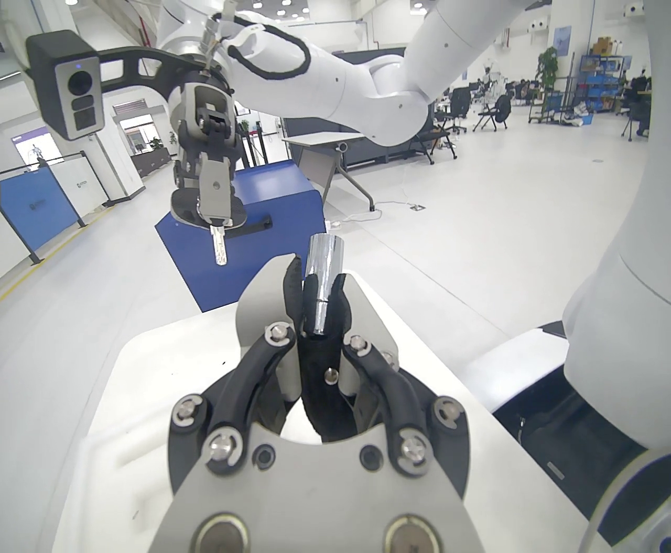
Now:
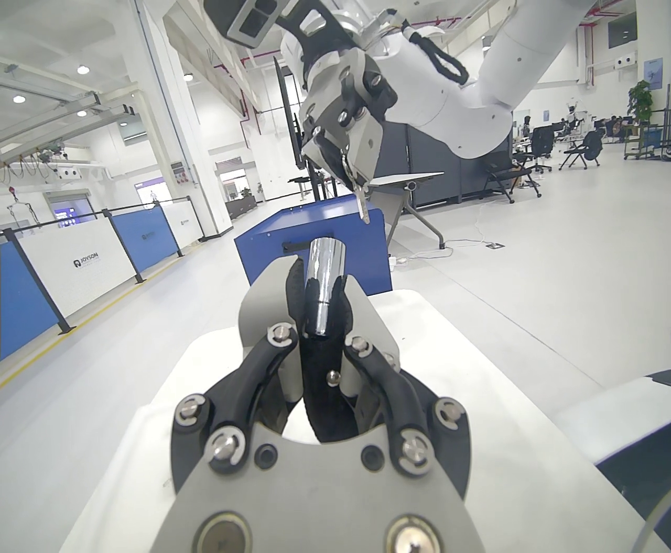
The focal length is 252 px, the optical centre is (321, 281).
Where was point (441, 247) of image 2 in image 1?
[371, 209]
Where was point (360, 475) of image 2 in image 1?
on the gripper
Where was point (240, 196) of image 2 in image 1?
[149, 148]
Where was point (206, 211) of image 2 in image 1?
[108, 168]
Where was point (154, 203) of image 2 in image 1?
[39, 162]
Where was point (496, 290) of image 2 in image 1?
[419, 251]
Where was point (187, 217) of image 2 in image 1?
[84, 178]
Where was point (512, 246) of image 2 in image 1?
[432, 208]
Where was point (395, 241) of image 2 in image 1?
[328, 203]
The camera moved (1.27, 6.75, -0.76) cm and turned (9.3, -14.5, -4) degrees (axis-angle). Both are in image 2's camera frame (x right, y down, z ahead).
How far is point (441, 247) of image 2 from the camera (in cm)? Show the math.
Match in image 1: (371, 209)
Lens distortion: small
Without the rotation = (371, 209) rotated by (-9.3, 14.5, 4) degrees = (443, 254)
Shift in y = 254 - 247 = 7 px, too small to triangulate
Depth ≈ 250.3 cm
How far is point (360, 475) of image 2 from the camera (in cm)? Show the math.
Match in image 1: it moves with the camera, so can't triangulate
Depth ≈ 5.5 cm
